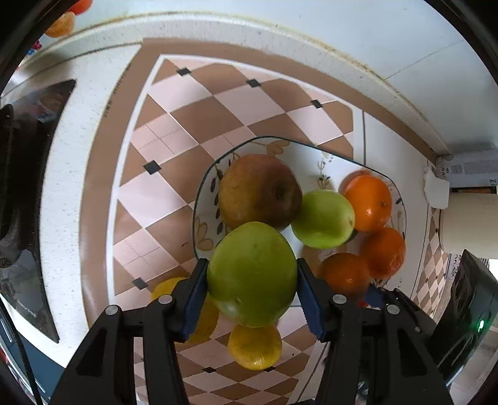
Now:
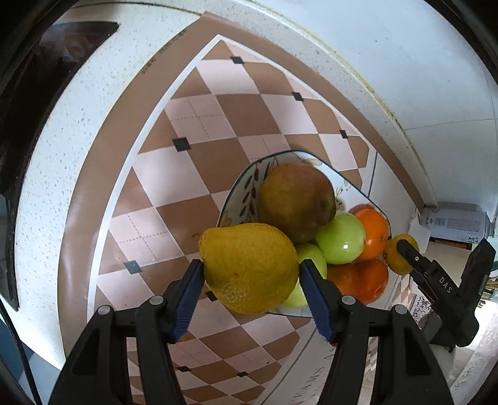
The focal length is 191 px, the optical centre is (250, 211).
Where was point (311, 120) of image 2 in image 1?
[274, 102]
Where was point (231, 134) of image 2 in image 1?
[193, 143]
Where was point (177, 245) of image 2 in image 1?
[171, 256]
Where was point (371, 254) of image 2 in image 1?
[375, 224]
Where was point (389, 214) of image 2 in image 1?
[394, 175]
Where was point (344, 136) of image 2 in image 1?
[318, 106]
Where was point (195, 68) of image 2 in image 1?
[147, 94]
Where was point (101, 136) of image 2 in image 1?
[88, 181]
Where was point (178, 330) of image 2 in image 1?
on the gripper
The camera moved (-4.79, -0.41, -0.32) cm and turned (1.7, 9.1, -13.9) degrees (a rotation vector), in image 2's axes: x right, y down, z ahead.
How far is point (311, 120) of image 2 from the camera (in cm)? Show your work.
Match in image 1: (274, 102)
Lens distortion: too large to triangulate
Estimated depth ≈ 20.3 cm
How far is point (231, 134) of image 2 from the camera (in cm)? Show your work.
Match in image 1: (193, 143)
Lens distortion: too large to triangulate
Estimated depth ≈ 17.1 cm
